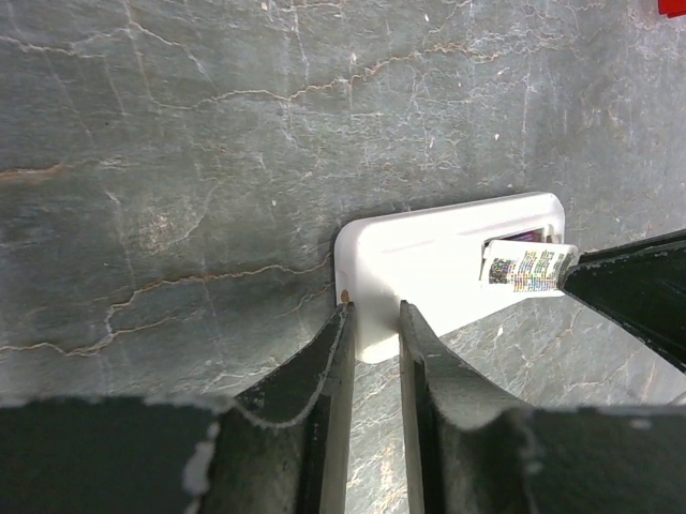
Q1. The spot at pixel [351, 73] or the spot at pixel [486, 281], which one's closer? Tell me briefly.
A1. The spot at pixel [351, 73], by the look of it.

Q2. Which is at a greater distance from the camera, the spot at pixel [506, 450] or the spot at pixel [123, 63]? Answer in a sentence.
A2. I think the spot at pixel [123, 63].

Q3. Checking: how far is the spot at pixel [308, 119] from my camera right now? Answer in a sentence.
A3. I'd estimate 143mm.

